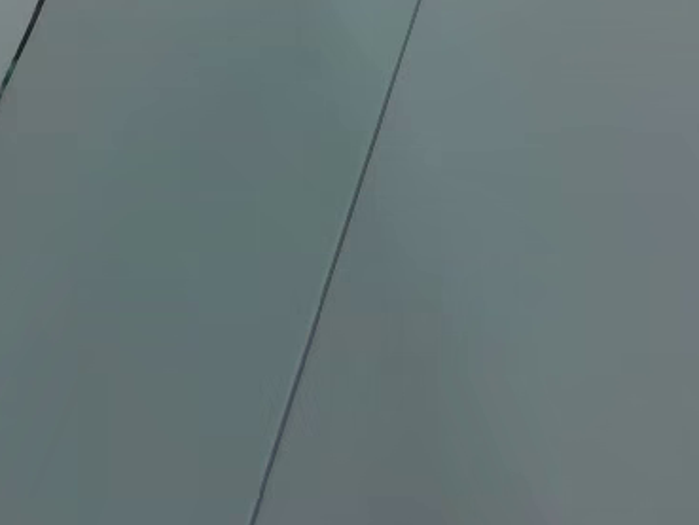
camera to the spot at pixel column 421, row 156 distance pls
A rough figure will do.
In camera coordinates, the spot at pixel column 421, row 156 has a depth of 73 centimeters.
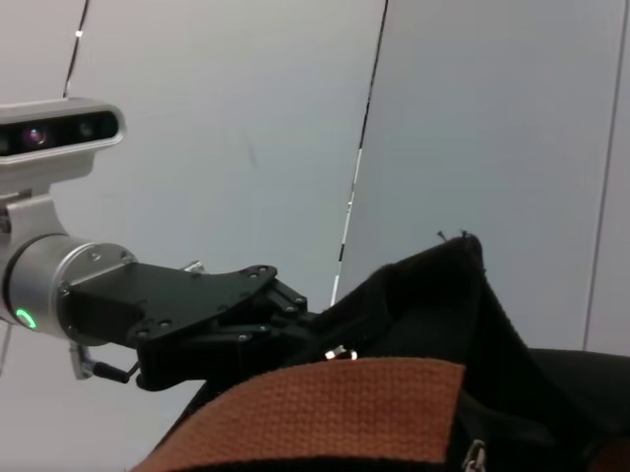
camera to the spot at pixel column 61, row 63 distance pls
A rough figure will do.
In camera coordinates, the spot at pixel column 61, row 63 has a depth of 69 centimeters.
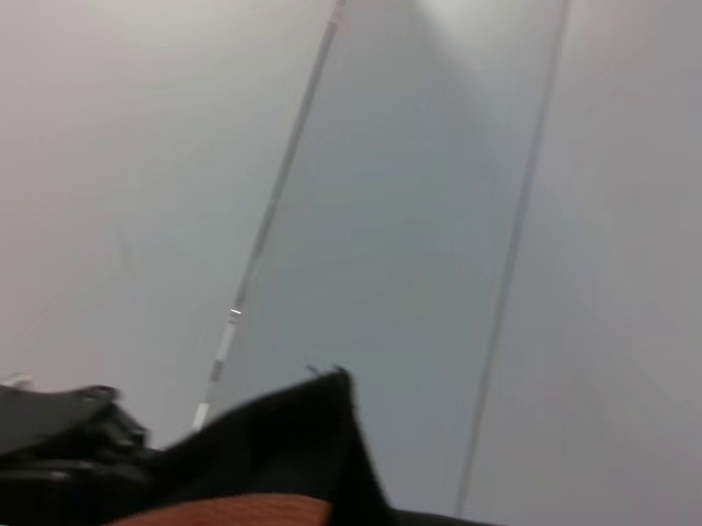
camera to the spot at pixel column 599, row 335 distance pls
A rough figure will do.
In camera coordinates, the spot at pixel column 599, row 335 has a depth of 59 centimeters.
